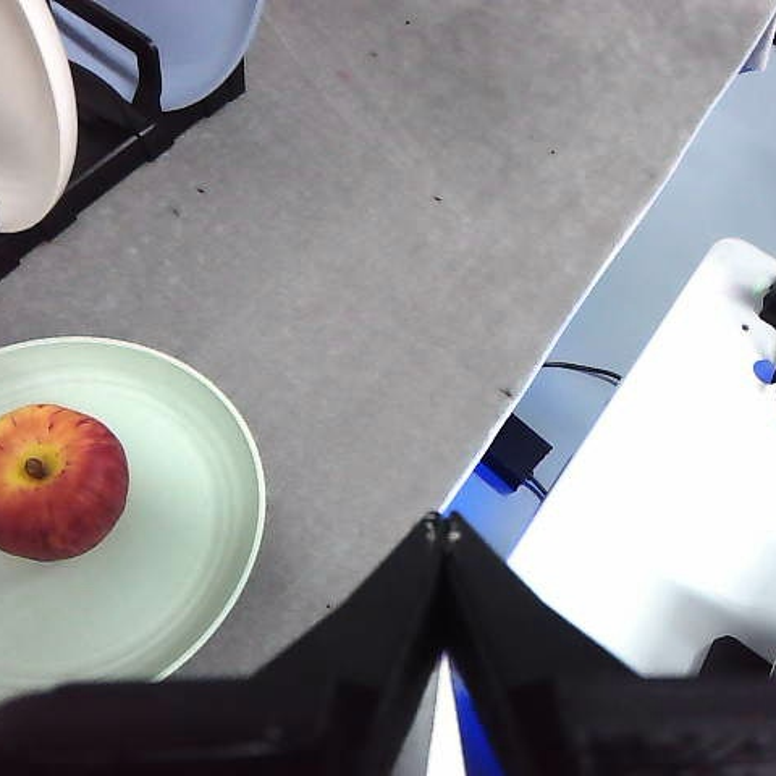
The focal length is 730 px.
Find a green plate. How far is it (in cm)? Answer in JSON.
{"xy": [7, 626], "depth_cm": 36.0}
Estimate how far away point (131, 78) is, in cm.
49.3
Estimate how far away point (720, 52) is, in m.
0.69
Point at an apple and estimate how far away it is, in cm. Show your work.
Location: (47, 469)
Edge pixels: (28, 556), (61, 408)
Size in the image = sqrt((61 - 28)^2 + (556 - 408)^2) = 152 px
True size ≈ 6.9 cm
Depth = focal length * true size / size in the image = 730 * 6.9 / 152 = 33.1 cm
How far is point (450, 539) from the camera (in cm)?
11.7
